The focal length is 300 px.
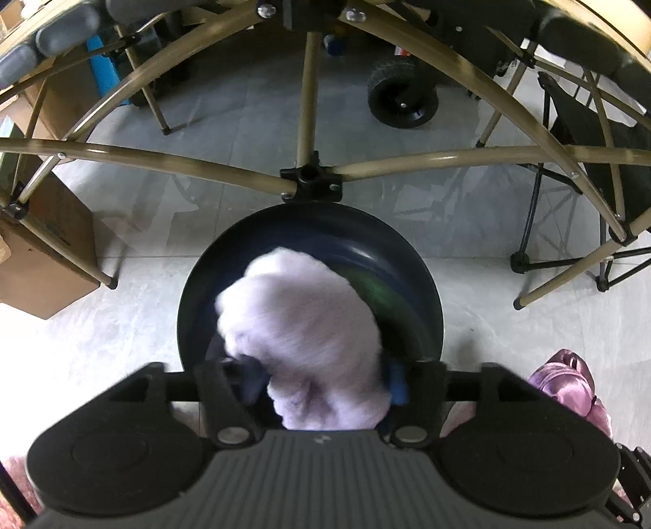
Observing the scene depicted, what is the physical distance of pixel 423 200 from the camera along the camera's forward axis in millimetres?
610

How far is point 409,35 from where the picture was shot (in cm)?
10.2

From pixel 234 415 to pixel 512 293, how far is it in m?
0.626

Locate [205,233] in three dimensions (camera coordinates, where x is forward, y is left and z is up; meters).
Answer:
(0.568, 0.237, 0.075)

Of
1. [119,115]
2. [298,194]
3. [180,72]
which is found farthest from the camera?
[119,115]

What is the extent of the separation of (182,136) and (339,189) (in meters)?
0.638

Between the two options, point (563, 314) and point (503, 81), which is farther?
point (503, 81)

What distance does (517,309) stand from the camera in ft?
1.728

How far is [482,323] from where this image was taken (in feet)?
1.700

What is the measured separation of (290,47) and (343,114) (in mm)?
427

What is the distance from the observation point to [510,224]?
0.601 metres

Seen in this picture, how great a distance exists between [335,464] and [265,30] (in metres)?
1.310

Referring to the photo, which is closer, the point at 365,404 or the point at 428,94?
the point at 365,404

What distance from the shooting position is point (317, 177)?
230 mm

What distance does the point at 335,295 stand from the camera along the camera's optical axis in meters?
0.124

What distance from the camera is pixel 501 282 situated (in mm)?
549

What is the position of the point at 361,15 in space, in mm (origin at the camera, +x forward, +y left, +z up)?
(95, -16, 109)

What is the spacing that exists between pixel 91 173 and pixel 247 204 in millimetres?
513

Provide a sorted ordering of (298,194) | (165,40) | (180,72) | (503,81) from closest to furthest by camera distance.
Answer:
(298,194)
(165,40)
(180,72)
(503,81)

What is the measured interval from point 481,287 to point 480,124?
509 millimetres

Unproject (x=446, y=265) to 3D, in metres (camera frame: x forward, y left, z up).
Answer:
(0.559, -0.236, 0.013)

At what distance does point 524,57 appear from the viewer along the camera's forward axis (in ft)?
1.267
